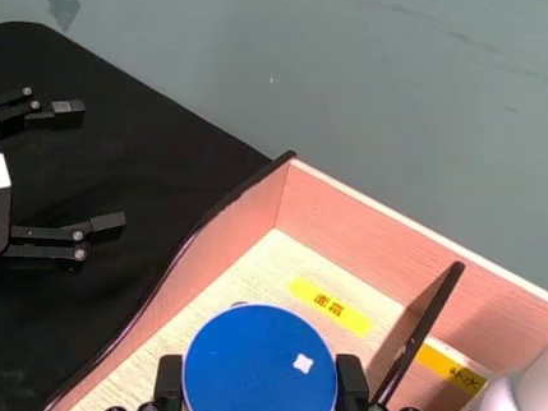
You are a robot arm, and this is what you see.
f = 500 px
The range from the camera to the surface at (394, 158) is 445 mm.
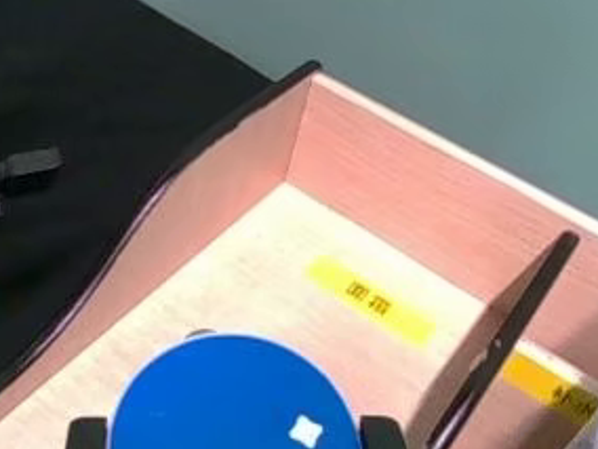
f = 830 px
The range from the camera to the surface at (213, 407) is 164 mm.
